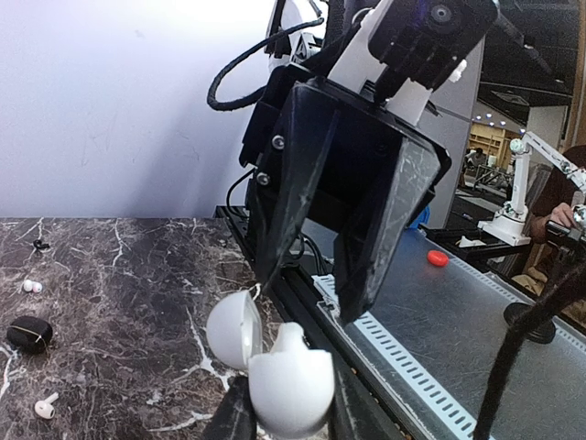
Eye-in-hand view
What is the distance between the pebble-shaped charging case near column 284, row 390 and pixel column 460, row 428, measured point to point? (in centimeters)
About 29.8 cm
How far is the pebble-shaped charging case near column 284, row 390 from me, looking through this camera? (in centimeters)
About 7.1 cm
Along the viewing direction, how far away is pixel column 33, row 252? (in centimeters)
About 40.5 cm
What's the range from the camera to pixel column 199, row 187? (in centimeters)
About 72.2 cm
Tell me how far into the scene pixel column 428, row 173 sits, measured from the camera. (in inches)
About 4.7 in
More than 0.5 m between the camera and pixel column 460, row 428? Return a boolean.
False
